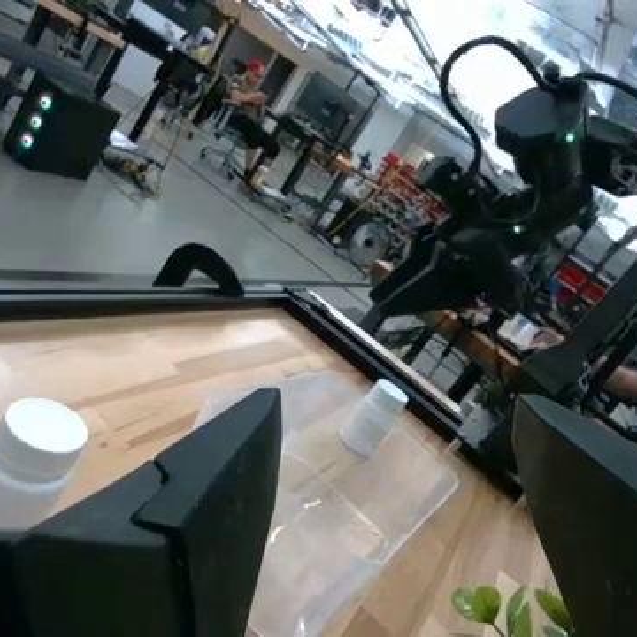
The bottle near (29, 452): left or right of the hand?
left
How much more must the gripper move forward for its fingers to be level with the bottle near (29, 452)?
4.3 inches
